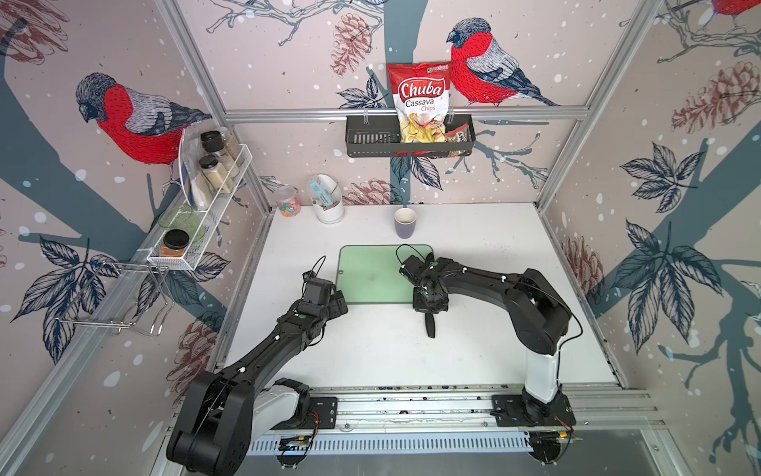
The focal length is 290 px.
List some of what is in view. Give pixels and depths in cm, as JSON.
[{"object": "teal packet in holder", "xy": [324, 197], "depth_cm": 106.1}, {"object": "glass jar with candies", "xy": [288, 199], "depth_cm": 114.8}, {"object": "small dark snack packet", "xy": [463, 134], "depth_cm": 87.6}]
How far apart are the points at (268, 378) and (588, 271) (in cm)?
102.1
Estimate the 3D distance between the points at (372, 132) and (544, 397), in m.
0.857
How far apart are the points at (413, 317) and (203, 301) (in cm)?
64.4
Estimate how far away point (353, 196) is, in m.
1.244
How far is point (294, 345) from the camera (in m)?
0.576
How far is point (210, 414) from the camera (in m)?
0.450
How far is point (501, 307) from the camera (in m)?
0.551
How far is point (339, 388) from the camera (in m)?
0.809
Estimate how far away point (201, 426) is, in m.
0.403
